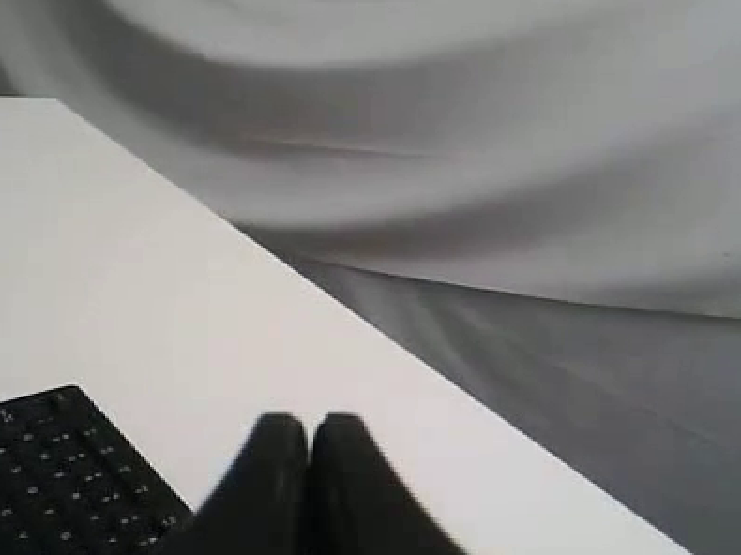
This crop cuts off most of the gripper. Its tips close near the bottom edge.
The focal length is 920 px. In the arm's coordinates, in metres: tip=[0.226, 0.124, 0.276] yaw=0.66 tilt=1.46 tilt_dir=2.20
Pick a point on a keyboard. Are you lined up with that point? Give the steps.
Keyboard: pixel (17, 509)
Going straight down, the gripper lands: below the image
Gap right in the image ≈ -0.076 m
Gap up in the image ≈ 0.293 m
Image right, in the arm's axes = (cos(yaw), sin(yaw)) = (cos(0.66), sin(0.66)) = (0.790, 0.613)
Image up, in the arm's axes = (-sin(yaw), cos(yaw)) = (-0.613, 0.790)
Move = gap right × image right + gap up × image up = -0.076 × (0.790, 0.613) + 0.293 × (-0.613, 0.790) = (-0.240, 0.185) m
New position = tip + move = (0.226, 0.124) + (-0.240, 0.185) = (-0.014, 0.309) m
Length of the move = √((-0.240)² + 0.185²) = 0.303 m
Lined up (within 0.02 m)? 0.303 ≥ 0.02, so no
